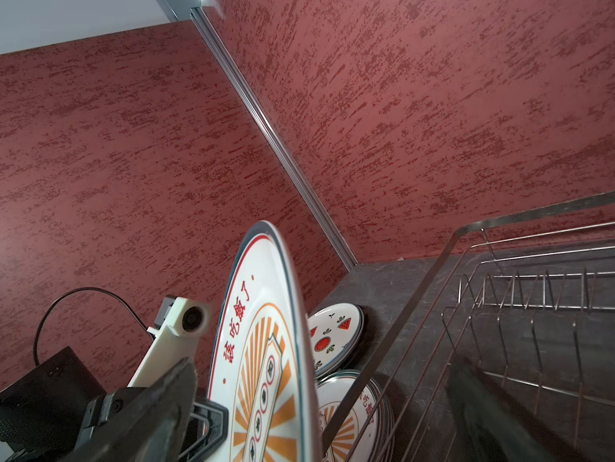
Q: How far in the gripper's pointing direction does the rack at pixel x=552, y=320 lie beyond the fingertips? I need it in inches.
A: 7.1 in
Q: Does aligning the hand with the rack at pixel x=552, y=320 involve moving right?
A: yes
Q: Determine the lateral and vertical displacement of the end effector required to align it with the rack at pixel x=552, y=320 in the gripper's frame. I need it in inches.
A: right: 11.9 in, then down: 6.4 in
